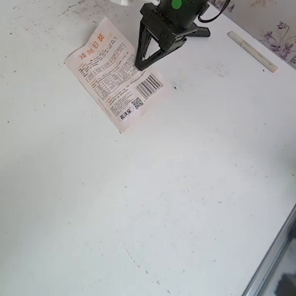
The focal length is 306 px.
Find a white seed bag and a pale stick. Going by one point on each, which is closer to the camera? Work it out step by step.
White seed bag: at (116, 75), depth ≈ 56.2 cm
Pale stick: at (252, 52), depth ≈ 68.8 cm
Compare the depths: 56.2 < 68.8
Answer: white seed bag
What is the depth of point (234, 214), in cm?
46.5
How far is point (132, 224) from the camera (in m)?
0.424
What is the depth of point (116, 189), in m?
0.445
